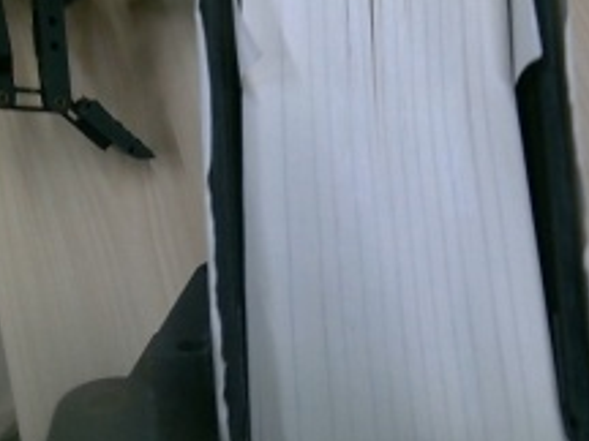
the book at pixel (x=391, y=232) observed depth: 79 millimetres
the point at (x=353, y=254) or the point at (x=140, y=224) nearer camera: the point at (x=353, y=254)
distance camera to the point at (x=58, y=58): 264 millimetres
the point at (x=104, y=93) depth: 319 millimetres
the point at (x=505, y=409) depth (from camera): 70 millimetres
the point at (x=293, y=110) camera depth: 84 millimetres
the point at (x=91, y=377) depth from viewpoint: 275 millimetres
Euclidean the point at (x=293, y=110)–the book at pixel (x=391, y=232): 22 millimetres
